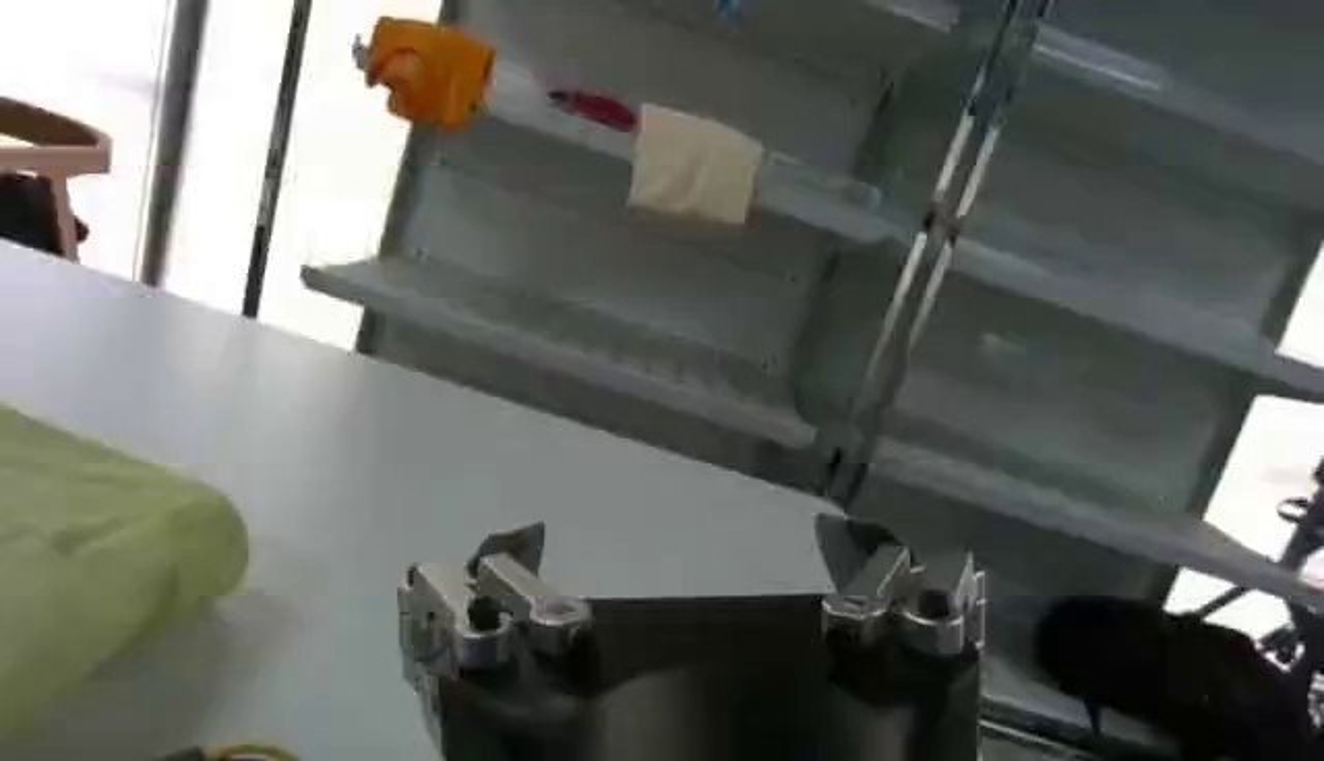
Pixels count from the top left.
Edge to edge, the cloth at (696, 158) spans 190mm.
